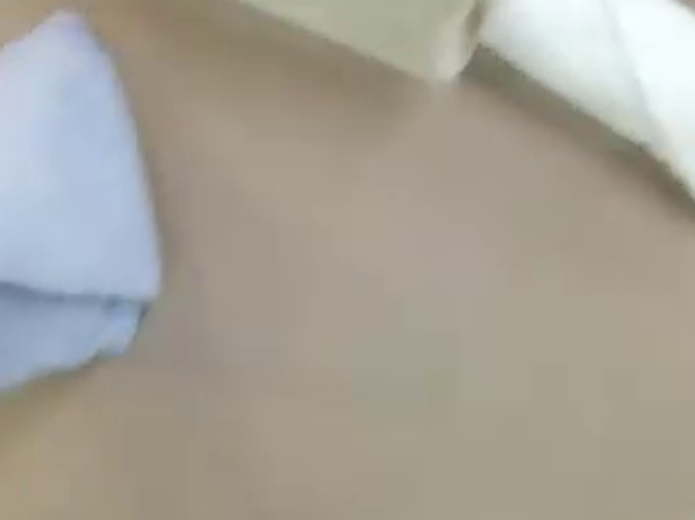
Q: How far is it from point <436, 19> over to point <599, 144> in cm?
A: 14.7 cm
Q: Looking at this photo, what's the depth of point <599, 144> in cm?
A: 50.1 cm
Q: Distance of point <646, 54> relative to point <575, 162> in cm?
A: 8.7 cm
Q: Point <436, 19> is less than 57 cm from camera, true?
A: Yep
Q: What is the distance between the camera and point <646, 54> in cm?
A: 43.5 cm
Q: Estimate the true distance between point <559, 153> and point <377, 146>. (in cm)
A: 11.5 cm
Q: What depth does the camera see point <476, 95> at in cm?
A: 49.4 cm
